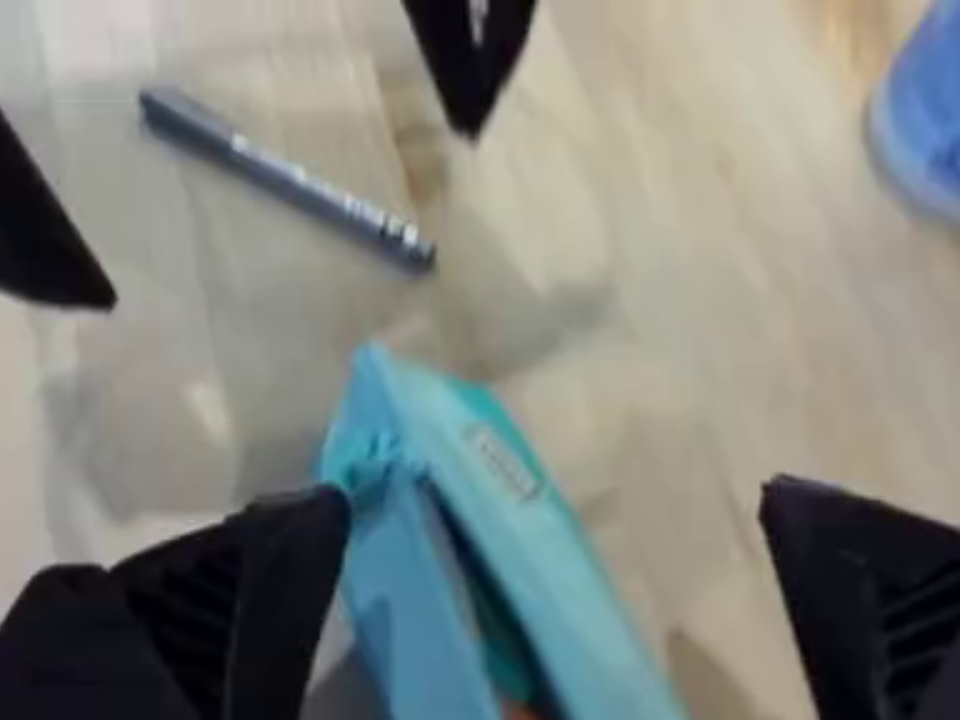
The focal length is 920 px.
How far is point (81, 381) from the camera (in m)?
0.35
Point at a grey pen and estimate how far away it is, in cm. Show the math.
Pixel: (293, 183)
Opposite edges: (138, 95), (433, 264)
Size in pixels = √((433 − 138)² + (264 − 95)²) = 340 px
Physical size ≈ 14.8 cm
Distance from the camera = focal length × physical size ÷ size in pixels = 920 × 14.8 ÷ 340 = 40.0 cm
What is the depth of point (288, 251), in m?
0.38
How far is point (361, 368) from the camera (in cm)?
29.8
